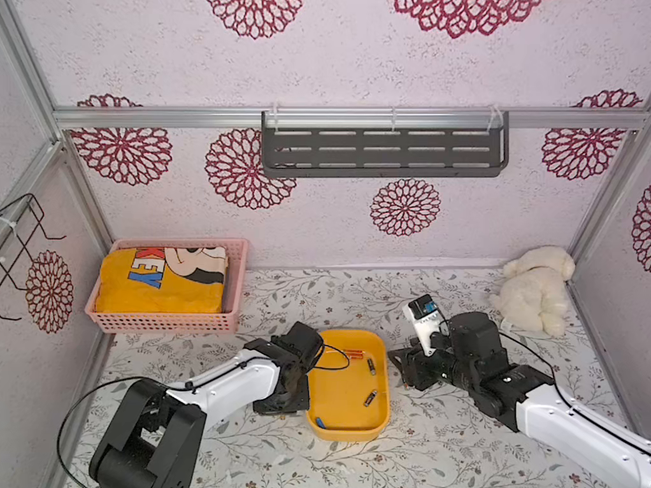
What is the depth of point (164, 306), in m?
1.062
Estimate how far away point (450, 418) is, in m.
0.975
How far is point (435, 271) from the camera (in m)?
1.252
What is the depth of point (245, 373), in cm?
62.1
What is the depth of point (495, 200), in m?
1.137
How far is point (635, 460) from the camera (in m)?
0.477
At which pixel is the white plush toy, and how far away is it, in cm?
(533, 294), 105.3 cm
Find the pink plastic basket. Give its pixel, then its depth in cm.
(142, 285), 109.2 cm
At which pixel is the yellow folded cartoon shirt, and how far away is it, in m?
(192, 279), 1.121 m
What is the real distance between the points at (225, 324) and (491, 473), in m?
0.636
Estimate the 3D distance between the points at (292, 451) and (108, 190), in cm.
72.6
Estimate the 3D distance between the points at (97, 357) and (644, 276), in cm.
123.9
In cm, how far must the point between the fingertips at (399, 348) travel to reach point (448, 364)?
14.5
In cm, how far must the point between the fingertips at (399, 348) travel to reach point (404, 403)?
18.7
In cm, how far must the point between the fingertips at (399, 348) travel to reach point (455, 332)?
19.9
